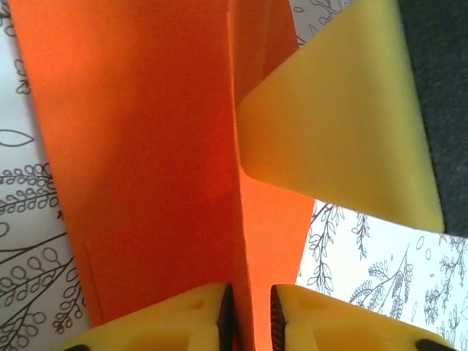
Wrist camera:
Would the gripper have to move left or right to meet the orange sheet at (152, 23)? Left
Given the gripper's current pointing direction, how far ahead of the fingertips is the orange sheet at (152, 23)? 1.4 inches
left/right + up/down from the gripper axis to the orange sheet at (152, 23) Left by 1.0 inches and up by 2.4 inches
